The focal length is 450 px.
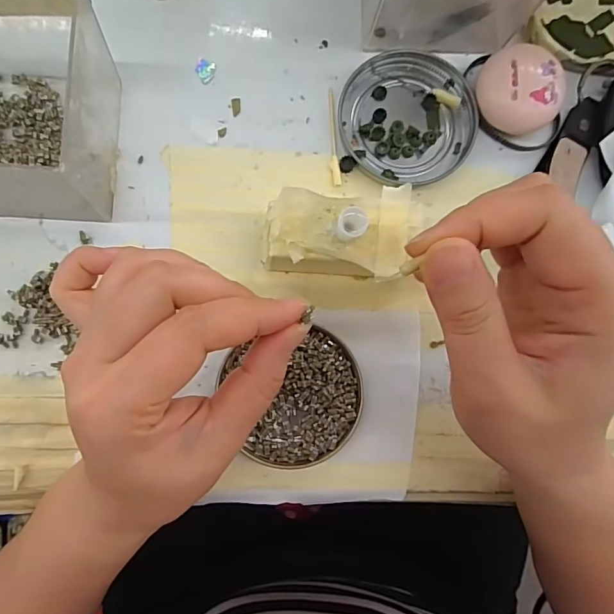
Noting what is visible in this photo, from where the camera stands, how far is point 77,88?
0.647ft

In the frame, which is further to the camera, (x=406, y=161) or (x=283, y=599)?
(x=283, y=599)

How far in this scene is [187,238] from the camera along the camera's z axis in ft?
0.839

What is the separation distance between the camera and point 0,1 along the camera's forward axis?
0.208 m

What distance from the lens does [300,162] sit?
271mm

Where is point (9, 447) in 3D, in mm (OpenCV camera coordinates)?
(-160, 76, 220)

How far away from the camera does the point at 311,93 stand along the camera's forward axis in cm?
27.8

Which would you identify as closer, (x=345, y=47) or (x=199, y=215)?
(x=199, y=215)

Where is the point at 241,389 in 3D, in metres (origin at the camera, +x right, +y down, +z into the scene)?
(-0.026, 0.032, 0.165)

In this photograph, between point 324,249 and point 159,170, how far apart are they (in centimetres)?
11.1

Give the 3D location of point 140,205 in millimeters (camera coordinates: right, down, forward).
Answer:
(-98, -58, 255)

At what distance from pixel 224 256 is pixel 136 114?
98mm

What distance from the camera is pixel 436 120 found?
284 mm

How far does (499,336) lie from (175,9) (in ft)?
0.876

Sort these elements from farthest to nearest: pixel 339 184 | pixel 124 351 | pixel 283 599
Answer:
1. pixel 283 599
2. pixel 339 184
3. pixel 124 351

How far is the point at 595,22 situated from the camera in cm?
30.8

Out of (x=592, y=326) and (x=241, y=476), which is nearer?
(x=592, y=326)

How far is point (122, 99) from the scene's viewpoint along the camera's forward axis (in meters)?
0.261

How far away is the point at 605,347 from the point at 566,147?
0.179m

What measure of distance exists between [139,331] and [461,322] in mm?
107

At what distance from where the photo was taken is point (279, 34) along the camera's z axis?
0.922 feet

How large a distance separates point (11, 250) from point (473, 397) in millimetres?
247

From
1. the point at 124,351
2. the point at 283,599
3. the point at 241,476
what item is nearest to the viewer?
the point at 124,351
